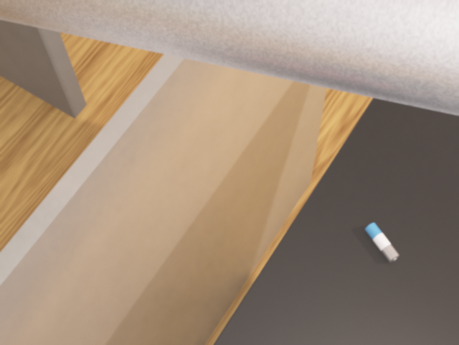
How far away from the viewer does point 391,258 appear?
849mm

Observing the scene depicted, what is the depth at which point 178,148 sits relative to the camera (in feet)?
2.692

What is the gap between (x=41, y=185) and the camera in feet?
5.663

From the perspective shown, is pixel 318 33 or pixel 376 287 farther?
pixel 376 287

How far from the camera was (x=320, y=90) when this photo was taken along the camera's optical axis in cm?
132.2

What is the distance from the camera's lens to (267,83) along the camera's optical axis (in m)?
0.999

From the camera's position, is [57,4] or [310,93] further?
[310,93]

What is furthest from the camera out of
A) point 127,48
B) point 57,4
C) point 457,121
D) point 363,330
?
point 127,48

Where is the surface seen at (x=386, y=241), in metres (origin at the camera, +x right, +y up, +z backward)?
(0.189, -0.083, -0.858)

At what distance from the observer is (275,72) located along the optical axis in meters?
0.295

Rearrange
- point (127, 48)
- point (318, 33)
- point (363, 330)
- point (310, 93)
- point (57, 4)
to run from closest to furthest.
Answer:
point (318, 33) → point (57, 4) → point (363, 330) → point (310, 93) → point (127, 48)

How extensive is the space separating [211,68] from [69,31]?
1.535ft

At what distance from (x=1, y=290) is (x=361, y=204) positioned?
464 mm

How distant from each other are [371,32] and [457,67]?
0.032 m

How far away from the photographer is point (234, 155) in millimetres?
1034

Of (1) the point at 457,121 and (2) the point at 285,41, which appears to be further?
(1) the point at 457,121

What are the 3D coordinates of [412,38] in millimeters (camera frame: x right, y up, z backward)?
(65, 48, -253)

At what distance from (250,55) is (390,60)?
5.7 centimetres

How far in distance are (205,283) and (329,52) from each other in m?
1.027

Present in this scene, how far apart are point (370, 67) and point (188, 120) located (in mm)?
546

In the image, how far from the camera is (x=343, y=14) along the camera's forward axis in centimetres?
25.9

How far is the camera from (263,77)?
0.973m

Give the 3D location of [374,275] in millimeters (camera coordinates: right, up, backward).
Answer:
(173, -123, -853)
